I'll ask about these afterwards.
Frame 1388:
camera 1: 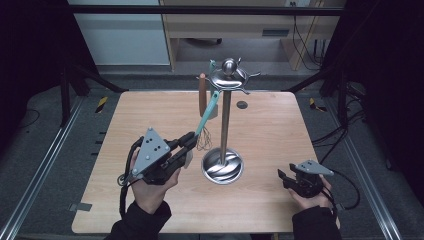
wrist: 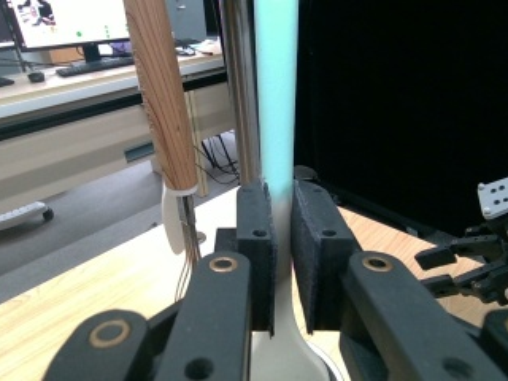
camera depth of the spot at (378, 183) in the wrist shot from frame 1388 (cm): 136
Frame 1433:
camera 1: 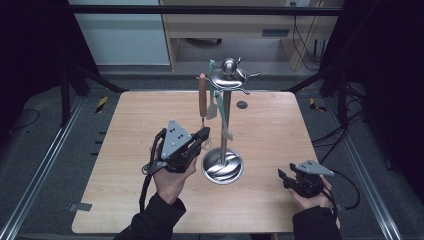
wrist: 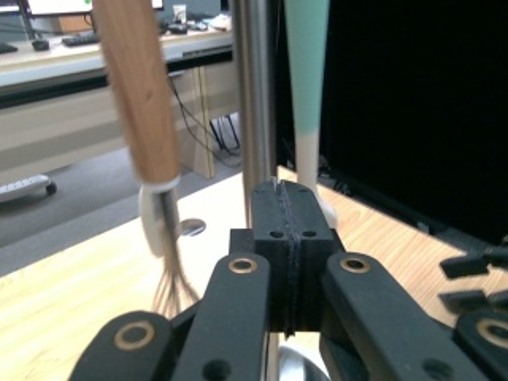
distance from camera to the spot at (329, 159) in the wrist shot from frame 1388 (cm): 154
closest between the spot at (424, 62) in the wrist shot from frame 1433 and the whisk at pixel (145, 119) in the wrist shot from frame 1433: whisk at pixel (145, 119) in the wrist shot from frame 1433
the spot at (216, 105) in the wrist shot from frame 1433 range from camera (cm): 164
